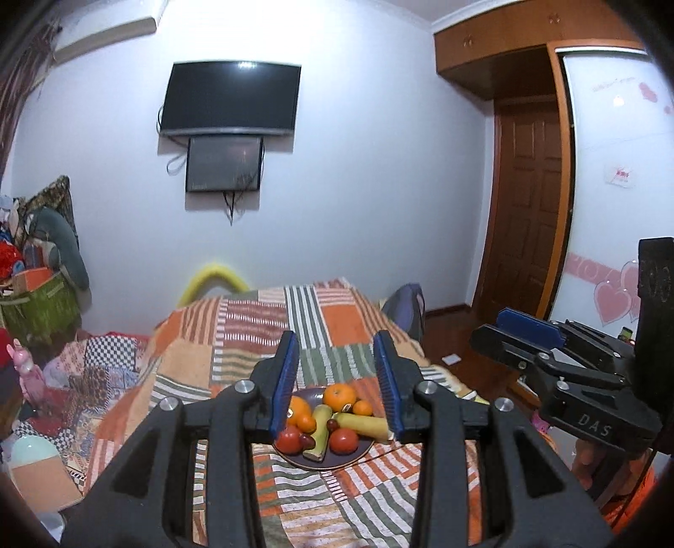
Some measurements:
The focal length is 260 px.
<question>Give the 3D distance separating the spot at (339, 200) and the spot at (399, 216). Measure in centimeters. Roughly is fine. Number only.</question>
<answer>47</answer>
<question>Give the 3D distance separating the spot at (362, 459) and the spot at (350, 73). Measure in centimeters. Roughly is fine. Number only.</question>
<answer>182</answer>
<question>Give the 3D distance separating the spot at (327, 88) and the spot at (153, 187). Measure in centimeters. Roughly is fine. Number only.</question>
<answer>114</answer>
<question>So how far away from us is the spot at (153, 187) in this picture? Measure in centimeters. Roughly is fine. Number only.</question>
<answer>108</answer>
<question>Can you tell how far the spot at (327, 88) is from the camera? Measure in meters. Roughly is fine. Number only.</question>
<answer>1.27</answer>
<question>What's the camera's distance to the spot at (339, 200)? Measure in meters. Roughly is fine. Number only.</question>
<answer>1.53</answer>
